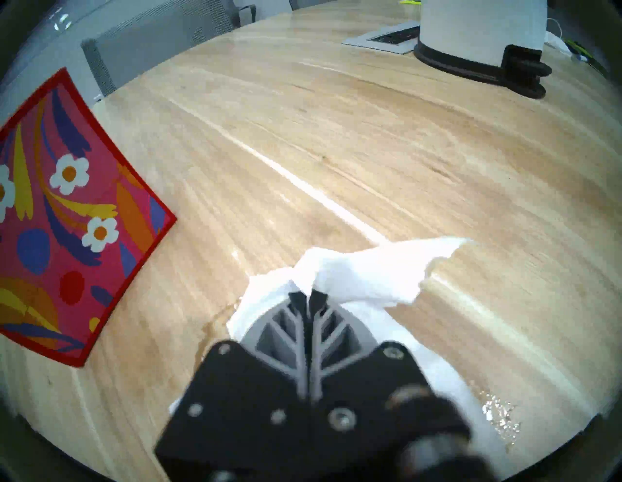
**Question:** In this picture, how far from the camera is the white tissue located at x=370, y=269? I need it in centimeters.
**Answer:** 12.5 centimeters

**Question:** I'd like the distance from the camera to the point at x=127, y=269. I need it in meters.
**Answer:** 0.136 meters

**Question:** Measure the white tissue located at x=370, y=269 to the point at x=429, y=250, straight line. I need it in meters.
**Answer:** 0.034 meters

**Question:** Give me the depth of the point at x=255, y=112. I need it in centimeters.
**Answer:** 24.1 centimeters

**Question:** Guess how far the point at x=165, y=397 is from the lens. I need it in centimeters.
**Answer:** 10.1 centimeters

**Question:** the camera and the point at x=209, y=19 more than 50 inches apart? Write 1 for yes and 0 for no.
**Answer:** 0

